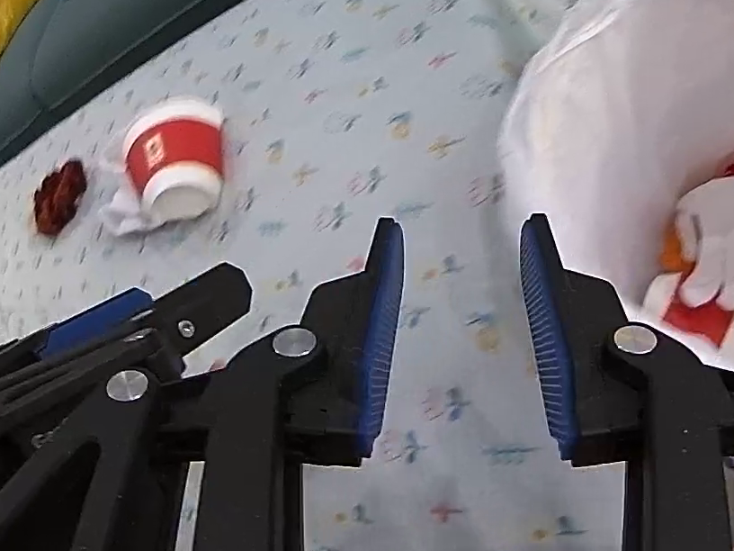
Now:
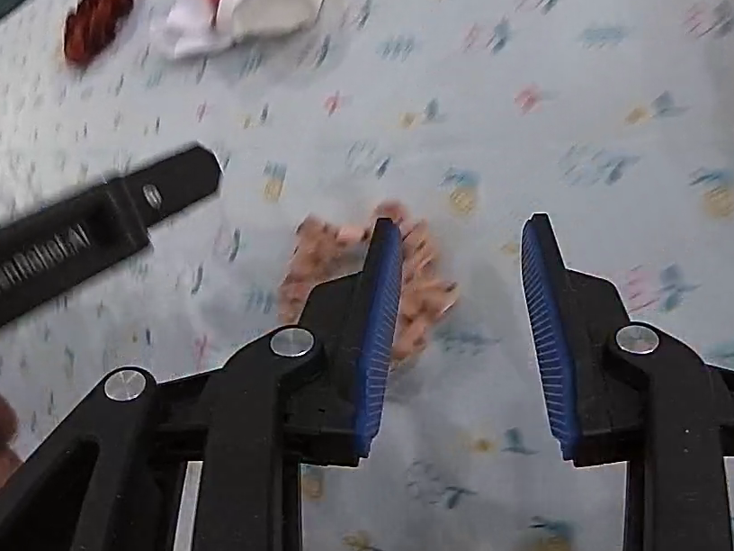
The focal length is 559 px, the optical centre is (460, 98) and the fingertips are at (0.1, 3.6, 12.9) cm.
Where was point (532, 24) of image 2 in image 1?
[360, 204]
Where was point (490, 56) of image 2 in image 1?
[331, 232]
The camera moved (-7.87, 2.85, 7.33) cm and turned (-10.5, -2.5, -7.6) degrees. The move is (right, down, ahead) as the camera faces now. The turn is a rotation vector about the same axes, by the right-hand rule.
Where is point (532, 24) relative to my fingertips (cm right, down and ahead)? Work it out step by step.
In image 1: (360, 204)
Lens distortion: small
With the camera's turn undone = (360, 204) rotated by (10.5, 2.5, 7.6) degrees = (380, 88)
Shift in x = 380 − 532 = -152 px
Pixels from centre = 380 − 460 = -80 px
Depth = (focal length × move right − pixels from centre × move ahead) / shift = (559 × (-7.87) − (-80) × 7.33) / (-152) = (-4399.33 − (-586.4)) / (-152) = -3812.93 / (-152) = 25.1 cm
Right of the camera = (x − centre x) × depth / focal length = (532 − 460) × 25.1 / 559 = 3.2 cm
Down from the camera = (y − centre y) × depth / focal length = (24 − 98) × 25.1 / 559 = -3.3 cm
Offset = (right, down, depth) − fingertips = (3.2, -3.3, 25.1) − (0.1, 3.6, 12.9) = (3.1, -6.9, 12.2) cm
Would closing now pinch that exact spot? no
